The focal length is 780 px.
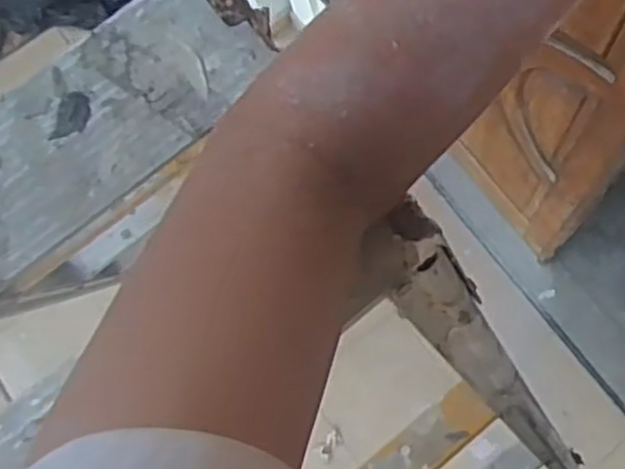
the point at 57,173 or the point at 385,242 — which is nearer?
the point at 385,242

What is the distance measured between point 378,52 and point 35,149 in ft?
0.60

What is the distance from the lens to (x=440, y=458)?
24.94 inches

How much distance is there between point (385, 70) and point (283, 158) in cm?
5.2

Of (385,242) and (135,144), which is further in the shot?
(135,144)

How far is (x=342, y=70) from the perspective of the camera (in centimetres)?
29.2

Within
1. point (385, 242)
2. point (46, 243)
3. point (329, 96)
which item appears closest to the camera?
point (329, 96)

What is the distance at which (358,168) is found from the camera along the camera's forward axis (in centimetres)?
29.6

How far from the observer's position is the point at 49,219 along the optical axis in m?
0.38

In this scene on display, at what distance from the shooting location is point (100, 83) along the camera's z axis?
39.4 centimetres

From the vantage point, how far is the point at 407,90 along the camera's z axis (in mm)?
297

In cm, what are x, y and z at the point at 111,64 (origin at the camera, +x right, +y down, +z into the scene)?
(-9.5, -8.4, 39.2)

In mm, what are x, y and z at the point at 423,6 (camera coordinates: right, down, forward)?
(44, -89, 296)

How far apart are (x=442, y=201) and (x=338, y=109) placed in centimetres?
249.0

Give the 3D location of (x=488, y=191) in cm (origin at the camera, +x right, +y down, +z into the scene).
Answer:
(62.4, -15.4, 268.5)

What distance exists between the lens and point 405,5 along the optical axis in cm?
29.5

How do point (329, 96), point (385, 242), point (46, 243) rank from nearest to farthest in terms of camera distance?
point (329, 96), point (385, 242), point (46, 243)

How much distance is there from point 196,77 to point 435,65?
0.449 feet

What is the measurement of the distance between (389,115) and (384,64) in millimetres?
20

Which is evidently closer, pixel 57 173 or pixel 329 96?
pixel 329 96

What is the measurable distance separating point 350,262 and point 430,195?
2.43 m

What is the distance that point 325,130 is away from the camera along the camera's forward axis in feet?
0.97

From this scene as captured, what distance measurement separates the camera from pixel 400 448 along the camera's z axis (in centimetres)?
63.2
